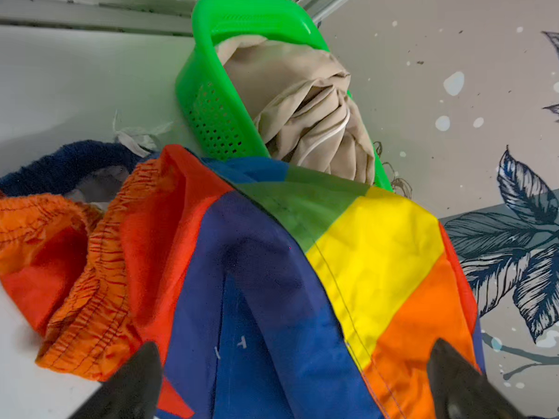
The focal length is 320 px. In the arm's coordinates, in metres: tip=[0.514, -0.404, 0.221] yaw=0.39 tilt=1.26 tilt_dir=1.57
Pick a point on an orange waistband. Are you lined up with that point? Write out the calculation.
Orange waistband: at (79, 289)
Going straight down, the gripper lands at: (49, 387)
Gap right in the image ≈ -0.015 m (as if seen from straight overhead; perspective puts the point's pixel right of the landing spot)
Gap up in the image ≈ 0.046 m
Image right, in the arm's axes = (cos(yaw), sin(yaw)) = (cos(0.39), sin(0.39)) = (0.925, 0.380)
Image up, in the arm's axes = (-sin(yaw), cos(yaw)) = (-0.380, 0.925)
Move = gap right × image right + gap up × image up = -0.015 × (0.925, 0.380) + 0.046 × (-0.380, 0.925) = (-0.031, 0.037) m
Target = tip + move = (0.514, -0.404) + (-0.031, 0.037) = (0.483, -0.367) m
Length of the move = √((-0.031)² + 0.037²) = 0.048 m
Lined up (within 0.02 m)? 0.048 ≥ 0.02, so no
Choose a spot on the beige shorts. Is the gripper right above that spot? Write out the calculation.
Beige shorts: at (297, 103)
Going straight down, the gripper lands at: (49, 387)
Gap right in the image ≈ 0.092 m
Gap up in the image ≈ 0.222 m
Image right, in the arm's axes = (cos(yaw), sin(yaw)) = (cos(0.39), sin(0.39)) = (0.925, 0.380)
Image up, in the arm's axes = (-sin(yaw), cos(yaw)) = (-0.380, 0.925)
Move = gap right × image right + gap up × image up = 0.092 × (0.925, 0.380) + 0.222 × (-0.380, 0.925) = (0.001, 0.240) m
Target = tip + move = (0.514, -0.404) + (0.001, 0.240) = (0.515, -0.164) m
Length of the move = √(0.001² + 0.240²) = 0.240 m
Lined up (within 0.02 m)? 0.240 ≥ 0.02, so no
